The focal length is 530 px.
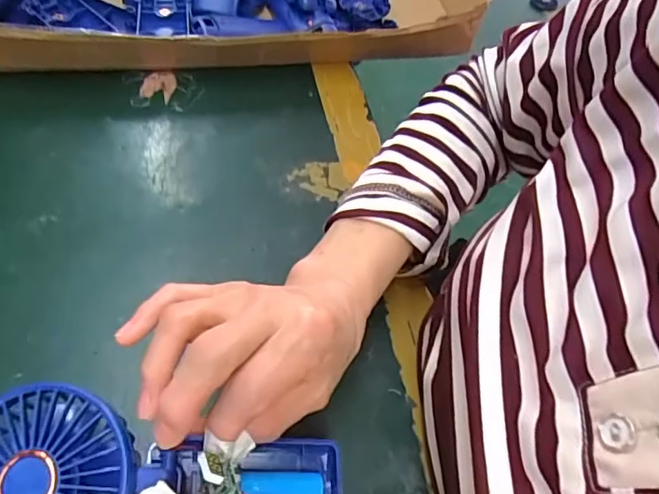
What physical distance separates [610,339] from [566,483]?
2.14 inches

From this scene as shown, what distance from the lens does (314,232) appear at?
1.317 ft

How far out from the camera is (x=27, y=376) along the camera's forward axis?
30.8 cm

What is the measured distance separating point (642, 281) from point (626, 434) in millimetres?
54

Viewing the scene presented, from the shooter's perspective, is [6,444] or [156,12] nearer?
[6,444]

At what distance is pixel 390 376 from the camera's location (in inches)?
13.73

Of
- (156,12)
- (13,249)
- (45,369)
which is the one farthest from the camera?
(156,12)

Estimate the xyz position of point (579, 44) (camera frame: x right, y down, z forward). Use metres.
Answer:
(0.130, -0.108, 0.296)

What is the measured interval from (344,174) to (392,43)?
0.465ft

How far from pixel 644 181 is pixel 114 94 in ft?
1.283

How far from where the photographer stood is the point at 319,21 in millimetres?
488

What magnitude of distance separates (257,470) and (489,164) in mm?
239

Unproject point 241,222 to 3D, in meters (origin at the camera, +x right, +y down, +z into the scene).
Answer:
(-0.070, -0.019, 0.399)

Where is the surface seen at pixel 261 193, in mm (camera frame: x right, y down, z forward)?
(-57, -44, 417)

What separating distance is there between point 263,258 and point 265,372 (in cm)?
17.5

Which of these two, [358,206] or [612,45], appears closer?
[612,45]

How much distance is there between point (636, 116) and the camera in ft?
0.778

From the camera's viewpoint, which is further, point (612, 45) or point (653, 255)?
point (612, 45)

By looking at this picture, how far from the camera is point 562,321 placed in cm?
23.1

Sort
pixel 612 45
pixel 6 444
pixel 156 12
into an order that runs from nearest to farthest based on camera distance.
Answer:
pixel 6 444
pixel 612 45
pixel 156 12

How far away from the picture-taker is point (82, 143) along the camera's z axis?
15.96 inches

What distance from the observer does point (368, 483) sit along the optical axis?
1.038 feet

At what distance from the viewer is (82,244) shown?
35.8cm
